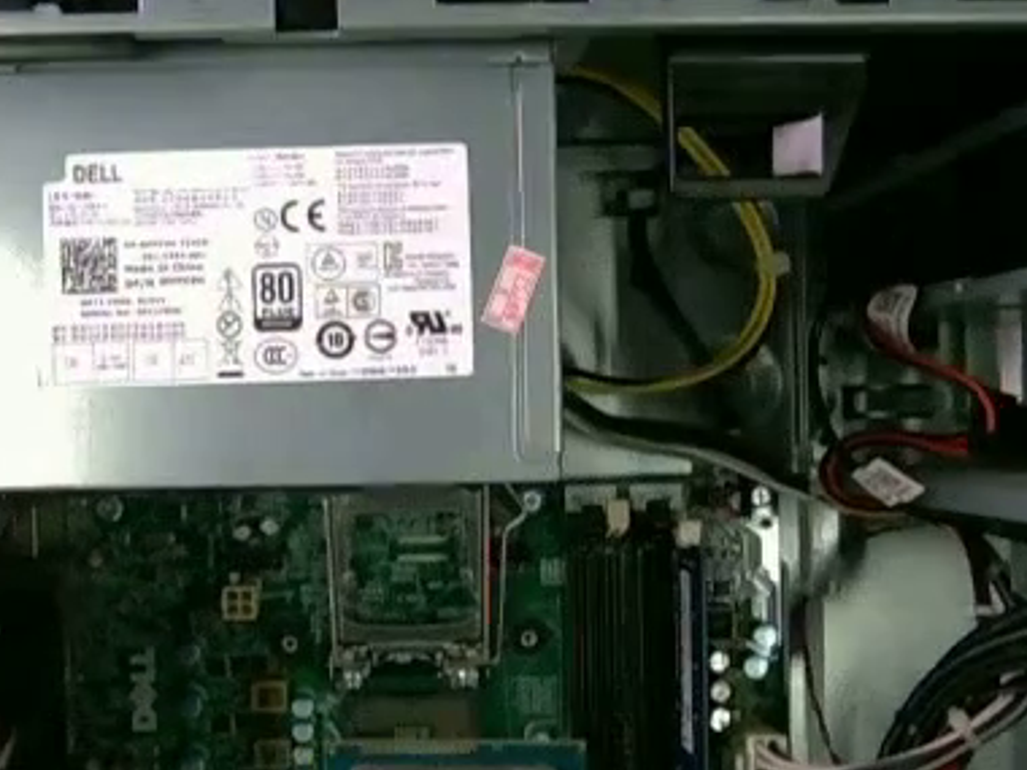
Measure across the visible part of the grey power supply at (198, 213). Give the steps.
Real size ≈ 7.9 cm
Edges: (197, 50), (200, 485)
Apparent size = sqrt((200 - 197)^2 + (485 - 50)^2) = 435 px
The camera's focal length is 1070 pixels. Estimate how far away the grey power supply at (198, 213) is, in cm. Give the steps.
Distance = focal length * real size / apparent size = 1070 * 7.9 / 435 = 19.4 cm
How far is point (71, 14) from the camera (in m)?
0.185
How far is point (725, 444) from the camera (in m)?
0.337
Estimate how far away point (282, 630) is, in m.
0.337
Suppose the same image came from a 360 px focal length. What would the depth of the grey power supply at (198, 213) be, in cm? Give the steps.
Distance = focal length * real size / apparent size = 360 * 7.9 / 435 = 6.5 cm
